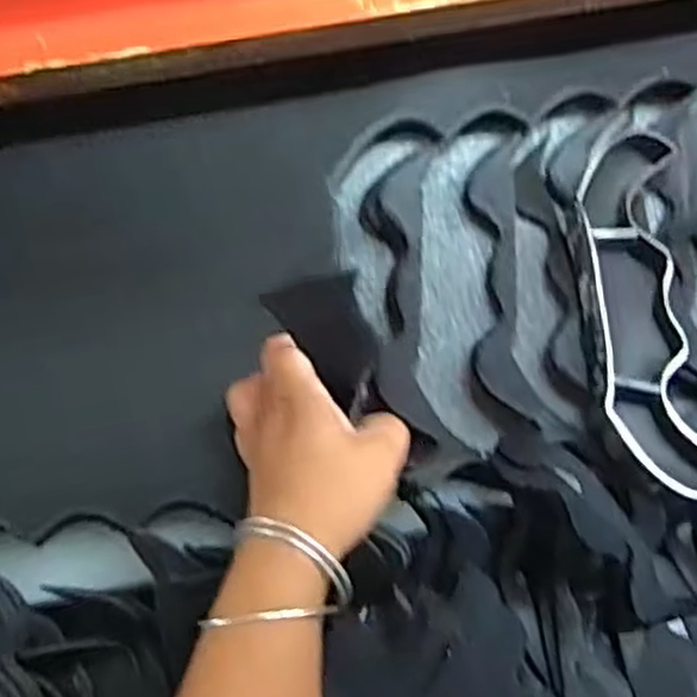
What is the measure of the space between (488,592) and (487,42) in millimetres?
352

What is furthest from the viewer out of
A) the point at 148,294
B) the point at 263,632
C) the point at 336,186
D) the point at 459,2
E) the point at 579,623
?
the point at 148,294

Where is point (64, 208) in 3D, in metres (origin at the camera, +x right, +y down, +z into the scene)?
(-0.191, -0.093, 0.639)

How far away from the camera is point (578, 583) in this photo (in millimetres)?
471

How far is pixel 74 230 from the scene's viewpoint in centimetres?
64.2

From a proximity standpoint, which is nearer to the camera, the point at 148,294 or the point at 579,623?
the point at 579,623

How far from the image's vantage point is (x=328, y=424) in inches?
16.81

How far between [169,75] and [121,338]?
205 mm

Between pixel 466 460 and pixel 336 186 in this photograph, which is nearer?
pixel 466 460

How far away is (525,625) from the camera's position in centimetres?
48.1

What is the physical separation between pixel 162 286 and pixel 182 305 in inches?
0.76

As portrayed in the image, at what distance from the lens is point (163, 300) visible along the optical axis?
66.5 cm

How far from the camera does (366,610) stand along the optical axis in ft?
1.668

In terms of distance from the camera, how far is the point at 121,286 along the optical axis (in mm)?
657

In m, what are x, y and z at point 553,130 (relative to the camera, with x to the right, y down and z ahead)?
(0.138, -0.144, 0.570)

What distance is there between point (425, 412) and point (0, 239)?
1.065ft

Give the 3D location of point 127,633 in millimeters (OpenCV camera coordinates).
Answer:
(-125, 166, 501)

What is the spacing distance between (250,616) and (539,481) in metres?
0.166

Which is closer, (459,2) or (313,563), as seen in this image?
(313,563)

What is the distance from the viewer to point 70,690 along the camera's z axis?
0.501 meters

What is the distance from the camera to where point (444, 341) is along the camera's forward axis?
1.733 feet

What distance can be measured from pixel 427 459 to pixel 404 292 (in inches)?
4.36

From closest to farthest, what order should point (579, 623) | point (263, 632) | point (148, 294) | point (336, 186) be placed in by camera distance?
point (263, 632)
point (579, 623)
point (336, 186)
point (148, 294)
